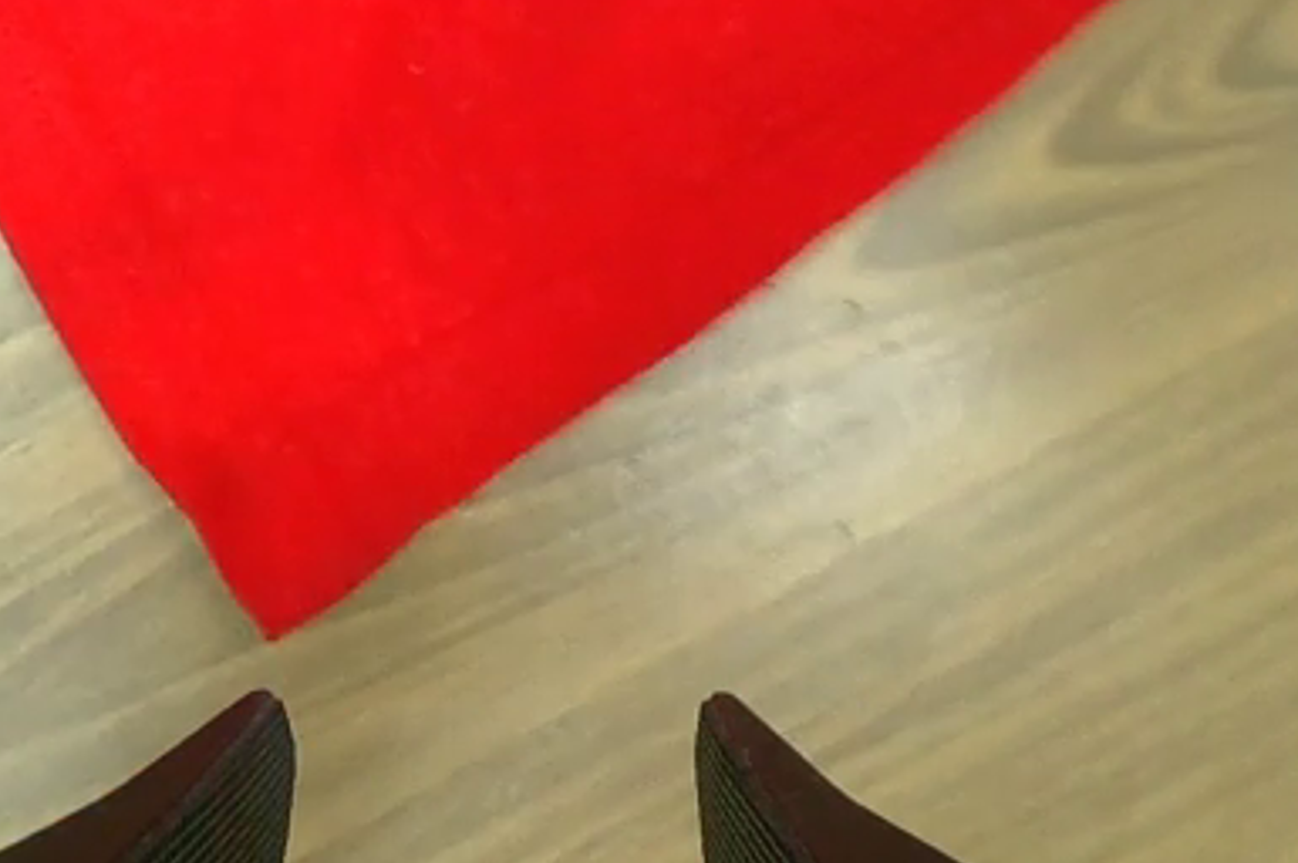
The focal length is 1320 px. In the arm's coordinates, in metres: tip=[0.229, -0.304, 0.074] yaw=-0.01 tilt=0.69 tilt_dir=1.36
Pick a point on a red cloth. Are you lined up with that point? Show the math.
Red cloth: pixel (386, 82)
Where the gripper would land, going straight down: (439, 601)
Gap right in the picture ≈ -0.007 m
Gap up in the picture ≈ 0.078 m
Picture right, in the arm's axes = (cos(yaw), sin(yaw)) = (cos(-0.01), sin(-0.01)) = (1.000, -0.010)
Picture up, in the arm's axes = (-sin(yaw), cos(yaw)) = (0.010, 1.000)
Move = gap right × picture right + gap up × picture up = -0.007 × (1.000, -0.010) + 0.078 × (0.010, 1.000) = (-0.006, 0.078) m
Target = tip + move = (0.229, -0.304) + (-0.006, 0.078) = (0.223, -0.226) m
Length of the move = √((-0.006)² + 0.078²) = 0.078 m
Lined up (within 0.02 m)? 0.078 ≥ 0.02, so no
